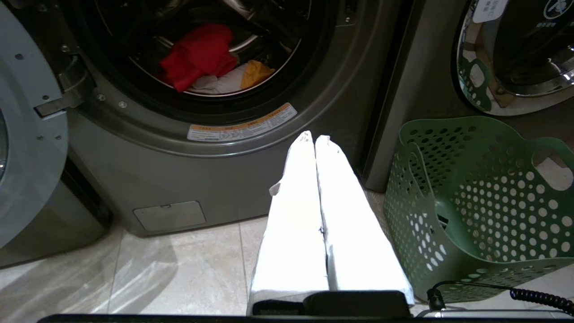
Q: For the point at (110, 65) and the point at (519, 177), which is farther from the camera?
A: the point at (519, 177)
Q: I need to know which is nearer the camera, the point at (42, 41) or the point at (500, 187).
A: the point at (42, 41)
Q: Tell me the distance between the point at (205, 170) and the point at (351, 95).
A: 36.5 cm
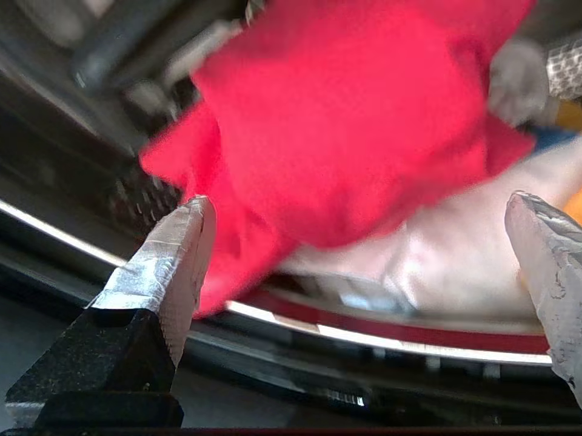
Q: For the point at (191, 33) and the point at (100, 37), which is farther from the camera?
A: the point at (191, 33)
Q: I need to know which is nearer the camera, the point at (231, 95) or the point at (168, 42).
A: the point at (231, 95)
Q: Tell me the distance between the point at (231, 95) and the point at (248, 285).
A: 8.5 cm
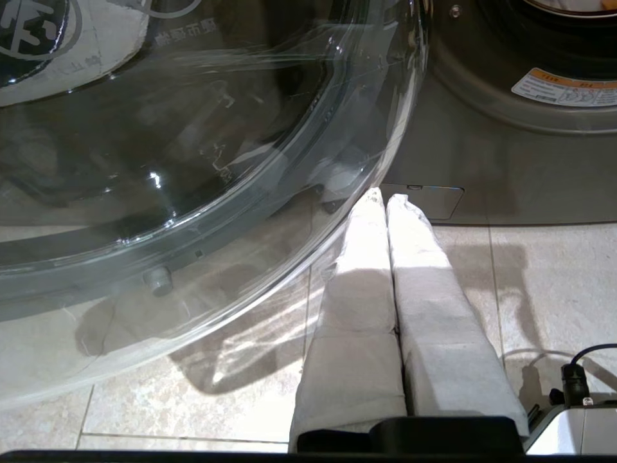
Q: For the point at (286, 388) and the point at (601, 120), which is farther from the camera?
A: the point at (286, 388)
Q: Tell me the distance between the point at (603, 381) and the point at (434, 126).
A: 50.9 cm
